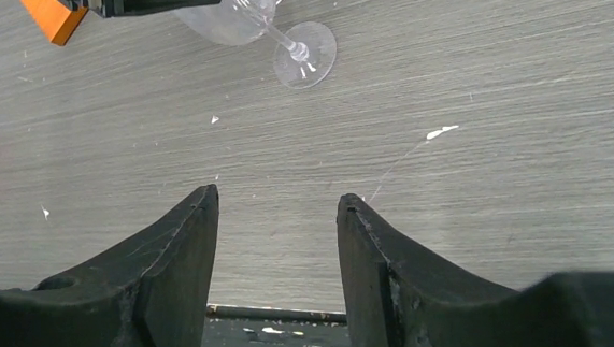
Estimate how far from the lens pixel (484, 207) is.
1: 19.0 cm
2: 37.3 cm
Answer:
2
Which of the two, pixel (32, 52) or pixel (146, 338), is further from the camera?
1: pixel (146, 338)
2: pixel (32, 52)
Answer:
2
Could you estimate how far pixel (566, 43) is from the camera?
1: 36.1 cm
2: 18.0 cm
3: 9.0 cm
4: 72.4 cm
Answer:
1
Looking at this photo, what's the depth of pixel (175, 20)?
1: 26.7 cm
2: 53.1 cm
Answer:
2
